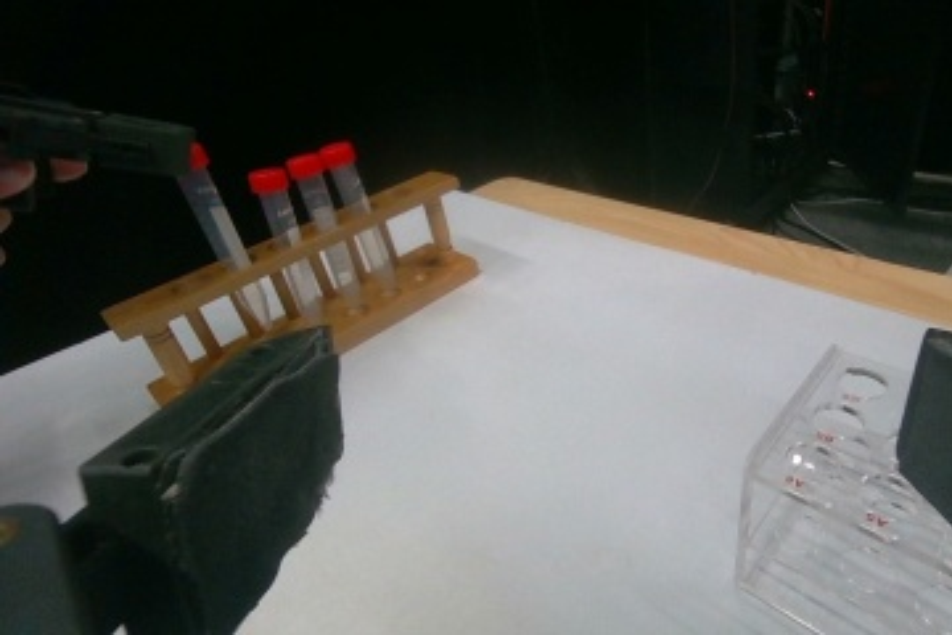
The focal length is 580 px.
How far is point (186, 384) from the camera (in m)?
0.353
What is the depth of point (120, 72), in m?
0.897
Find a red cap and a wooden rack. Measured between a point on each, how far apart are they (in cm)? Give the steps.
Red cap: at (265, 178), depth ≈ 34.7 cm
Wooden rack: at (435, 268), depth ≈ 47.1 cm
Offset in the image plane ≈ 8.8 cm
Depth offset = 47.1 - 34.7 = 12.4 cm
Straight-line distance = sqrt(offset in the image plane^2 + depth offset^2) = sqrt(8.8^2 + 12.4^2) = 15.2 cm
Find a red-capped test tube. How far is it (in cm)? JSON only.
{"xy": [337, 152], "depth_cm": 37.3}
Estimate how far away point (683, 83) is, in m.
1.446
